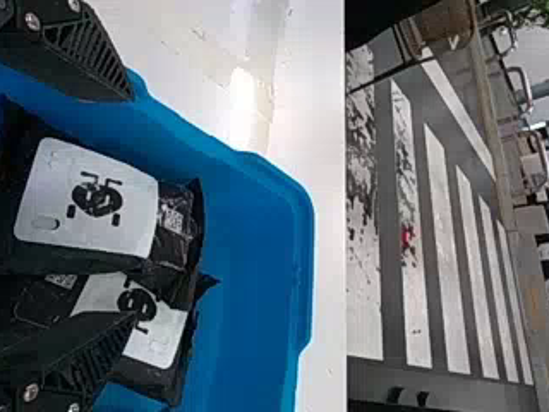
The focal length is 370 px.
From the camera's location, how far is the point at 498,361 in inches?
145.62

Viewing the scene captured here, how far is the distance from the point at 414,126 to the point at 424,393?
2133 mm

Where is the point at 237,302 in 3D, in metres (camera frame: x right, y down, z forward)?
(-0.029, 0.076, 0.291)

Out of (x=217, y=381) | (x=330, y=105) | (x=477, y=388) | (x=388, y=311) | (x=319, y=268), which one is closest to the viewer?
(x=217, y=381)

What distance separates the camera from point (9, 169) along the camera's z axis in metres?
0.178

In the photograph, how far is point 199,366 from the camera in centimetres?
27.3

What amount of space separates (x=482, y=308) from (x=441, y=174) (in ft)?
4.568

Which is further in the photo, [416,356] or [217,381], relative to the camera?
[416,356]

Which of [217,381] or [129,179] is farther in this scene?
[217,381]

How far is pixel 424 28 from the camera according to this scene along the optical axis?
7.861ft

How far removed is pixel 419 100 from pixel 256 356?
12.507 feet

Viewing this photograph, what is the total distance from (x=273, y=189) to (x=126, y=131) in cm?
11.4

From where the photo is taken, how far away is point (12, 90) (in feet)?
0.604

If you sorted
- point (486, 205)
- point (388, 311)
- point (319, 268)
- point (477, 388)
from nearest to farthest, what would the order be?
point (319, 268) → point (388, 311) → point (477, 388) → point (486, 205)

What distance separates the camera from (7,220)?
16.9 cm

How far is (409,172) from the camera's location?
2.940 m

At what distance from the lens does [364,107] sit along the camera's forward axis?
2.562 metres

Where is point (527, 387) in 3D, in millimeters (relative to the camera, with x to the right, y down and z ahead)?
(3009, 2158, 4446)

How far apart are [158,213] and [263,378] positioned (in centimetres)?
13.6

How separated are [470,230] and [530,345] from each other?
227.9 centimetres

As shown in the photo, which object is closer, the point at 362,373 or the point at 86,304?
the point at 86,304

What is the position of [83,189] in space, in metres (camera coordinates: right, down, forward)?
(-0.099, -0.008, 0.190)

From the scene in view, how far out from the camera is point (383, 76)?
96.41 inches
